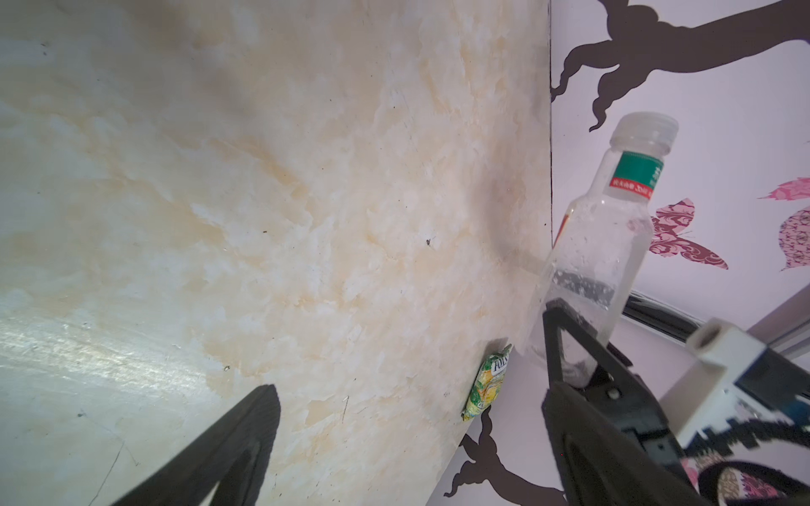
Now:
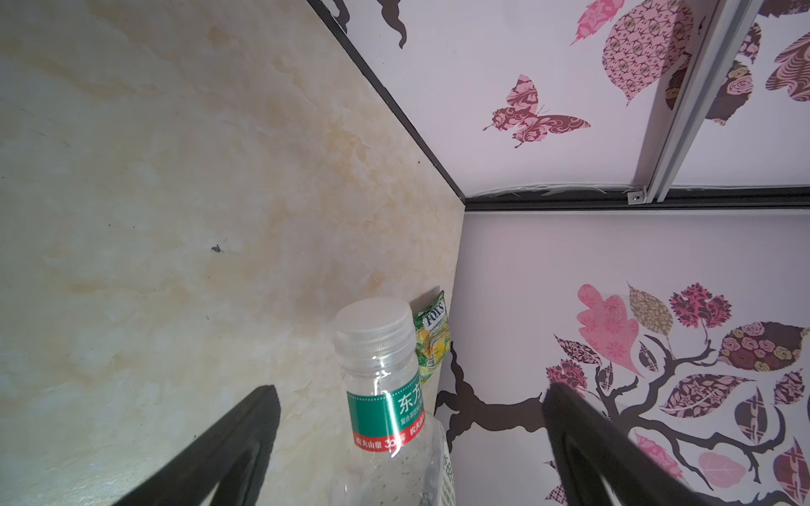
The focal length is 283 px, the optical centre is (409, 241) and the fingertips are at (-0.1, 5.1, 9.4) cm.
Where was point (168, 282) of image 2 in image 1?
[399, 255]
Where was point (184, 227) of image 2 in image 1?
[423, 218]
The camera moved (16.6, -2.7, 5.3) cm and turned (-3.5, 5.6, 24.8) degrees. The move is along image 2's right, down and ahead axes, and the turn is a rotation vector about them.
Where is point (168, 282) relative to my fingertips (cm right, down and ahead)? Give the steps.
In image 1: (399, 255)
Lens distortion: small
With the camera's turn undone = (399, 255) rotated by (3.5, -5.6, -24.8) degrees = (375, 247)
Shift in x = 375 - 168 = 207 px
Pixels from centre = 375 - 409 = -34 px
Depth = (focal length × move right - pixels from centre × move ahead) / shift = (283 × 16.6 - (-34) × 5.3) / 207 = (4697.8 - (-180.2)) / 207 = 4878 / 207 = 23.6 cm
Right of the camera ≈ -20.2 cm
Down from the camera ≈ 3.2 cm
From the fingertips = (right, down, depth) - fingertips = (-20.2, 3.2, 23.6) - (-0.1, 5.1, 9.4) = (-20.1, -1.9, 14.2) cm
Between the fingers? no
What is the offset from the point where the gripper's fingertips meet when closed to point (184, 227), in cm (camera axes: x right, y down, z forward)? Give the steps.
In image 1: (423, 218)
Lens distortion: small
With the camera's turn undone = (423, 218) rotated by (3.5, -5.6, -24.8) degrees = (381, 203)
Shift in x = 381 - 184 = 197 px
Pixels from centre = 381 - 409 = -28 px
Depth = (focal length × move right - pixels from centre × move ahead) / shift = (283 × 16.6 - (-28) × 5.3) / 197 = (4697.8 - (-148.4)) / 197 = 4846.2 / 197 = 24.6 cm
Right of the camera = (x - centre x) × depth / focal length = (184 - 409) × 24.6 / 283 = -19.6 cm
Down from the camera = (y - centre y) × depth / focal length = (227 - 241) × 24.6 / 283 = -1.2 cm
From the fingertips = (right, down, depth) - fingertips = (-19.6, -1.2, 24.6) - (-0.1, 5.1, 9.4) = (-19.5, -6.3, 15.2) cm
Between the fingers? no
